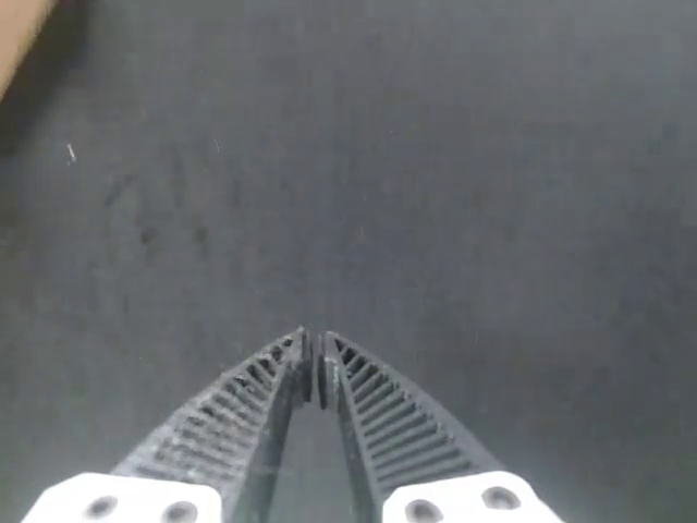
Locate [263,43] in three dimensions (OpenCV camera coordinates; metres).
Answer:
(-0.040, -0.112, 0.261)

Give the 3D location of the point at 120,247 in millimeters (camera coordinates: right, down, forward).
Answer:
(-102, -4, 231)

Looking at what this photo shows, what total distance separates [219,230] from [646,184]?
0.20 m

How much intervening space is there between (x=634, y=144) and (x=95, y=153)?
261mm

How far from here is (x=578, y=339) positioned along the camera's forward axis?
212mm

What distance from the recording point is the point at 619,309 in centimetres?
21.6

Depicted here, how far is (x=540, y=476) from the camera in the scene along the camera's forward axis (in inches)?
7.77

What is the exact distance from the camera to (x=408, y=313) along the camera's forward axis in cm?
21.8

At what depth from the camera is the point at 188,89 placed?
0.26 metres

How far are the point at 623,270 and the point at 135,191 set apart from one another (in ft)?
0.75

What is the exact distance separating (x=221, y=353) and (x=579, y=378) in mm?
152

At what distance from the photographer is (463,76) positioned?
0.25 metres

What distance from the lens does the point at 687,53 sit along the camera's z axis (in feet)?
0.81

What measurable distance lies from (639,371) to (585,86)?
138 mm

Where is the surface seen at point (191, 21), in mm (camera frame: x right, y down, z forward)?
(-79, -126, 266)

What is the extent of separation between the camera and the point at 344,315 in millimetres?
218

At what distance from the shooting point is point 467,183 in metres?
0.23

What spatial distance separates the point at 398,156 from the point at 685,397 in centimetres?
16.0
